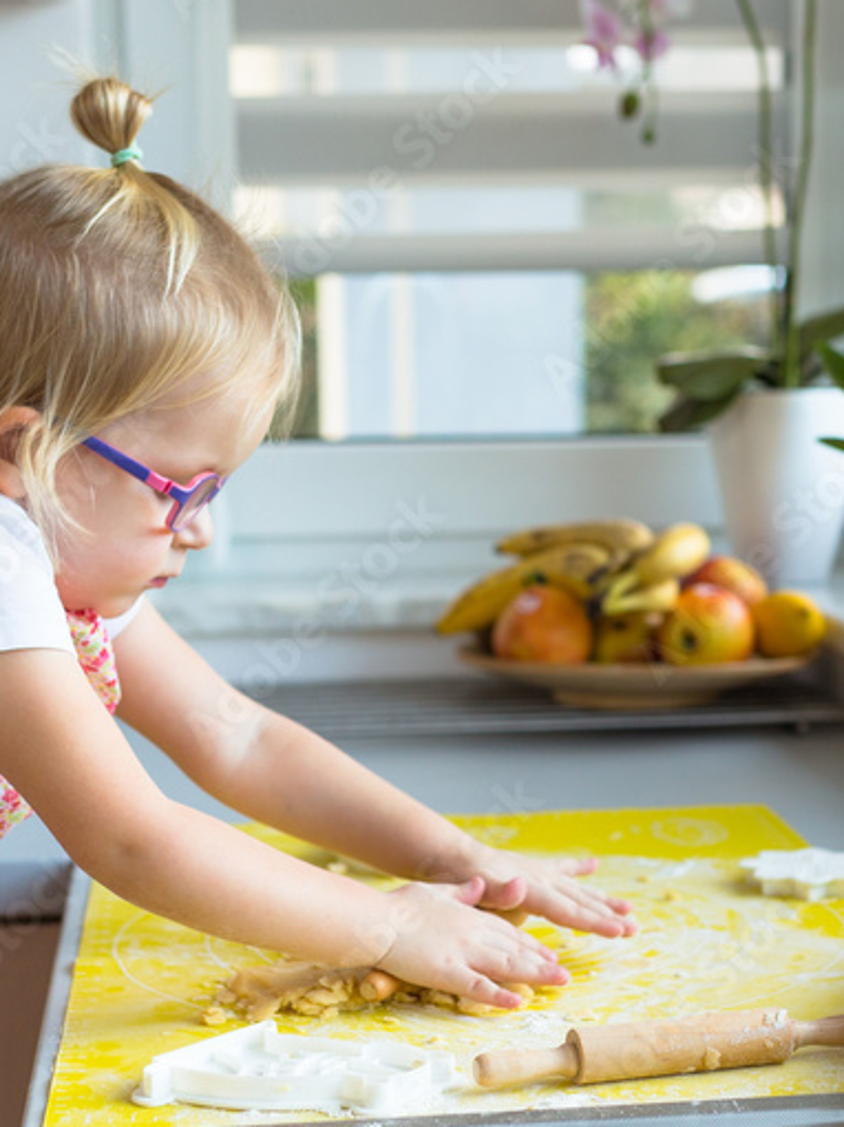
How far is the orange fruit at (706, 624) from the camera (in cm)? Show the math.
Edges: (658, 632), (755, 632)
True size across the line of sight ≈ 7.6 cm
Size in the image = 755 − 658 = 97 px
Focal length ≈ 1930 px
Distance = focal length × true size / size in the image = 1930 × 7.6 / 97 = 151.2 cm
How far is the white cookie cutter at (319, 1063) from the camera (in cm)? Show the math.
Edges: (144, 1069), (465, 1081)
True size across the line of sight ≈ 12.9 cm
Size in the image = √((465 − 144)² + (1081 − 1069)²) = 321 px
Distance = focal length × true size / size in the image = 1930 × 12.9 / 321 = 77.6 cm
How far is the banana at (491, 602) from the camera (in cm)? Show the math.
Edges: (515, 563), (451, 634)
True size across the line of sight ≈ 8.1 cm
Size in the image = √((515 − 451)² + (634 − 563)²) = 96 px
Distance = focal length × true size / size in the image = 1930 × 8.1 / 96 = 162.8 cm
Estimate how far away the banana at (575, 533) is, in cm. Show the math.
Edges: (500, 539), (655, 535)
True size across the line of sight ≈ 13.0 cm
Size in the image = √((655 − 500)² + (539 − 535)²) = 155 px
Distance = focal length × true size / size in the image = 1930 × 13.0 / 155 = 161.9 cm
